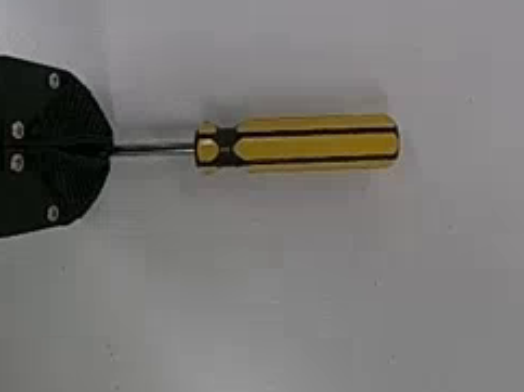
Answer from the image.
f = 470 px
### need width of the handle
1.9 cm

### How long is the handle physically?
It's about 7.5 cm long.

